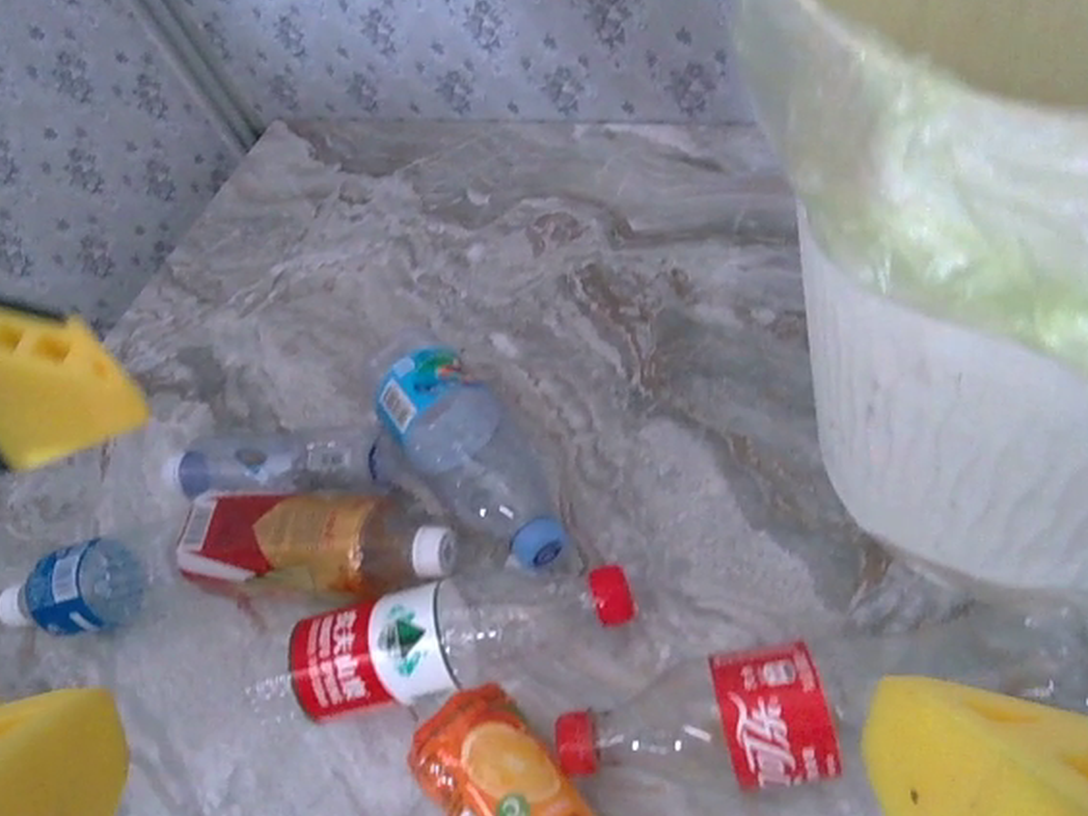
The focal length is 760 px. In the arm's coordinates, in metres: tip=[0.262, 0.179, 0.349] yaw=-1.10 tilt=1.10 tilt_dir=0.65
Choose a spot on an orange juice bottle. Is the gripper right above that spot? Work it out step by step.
Orange juice bottle: pixel (521, 807)
Going straight down, the gripper lands: below the picture
Offset right in the picture: about -0.080 m
Offset up in the picture: about 0.039 m
Picture right, in the arm's axes = (cos(yaw), sin(yaw)) = (cos(-1.10), sin(-1.10)) = (0.454, -0.891)
Picture up, in the arm's axes = (-sin(yaw), cos(yaw)) = (0.891, 0.454)
Move = offset right * picture right + offset up * picture up = -0.080 * (0.454, -0.891) + 0.039 * (0.891, 0.454) = (-0.002, 0.089) m
Goal = tip + move = (0.262, 0.179) + (-0.002, 0.089) = (0.260, 0.268) m
Distance to move = sqrt((-0.002)^2 + 0.089^2) = 0.089 m
Lined up (within 0.02 m)? 0.089 >= 0.02, so no
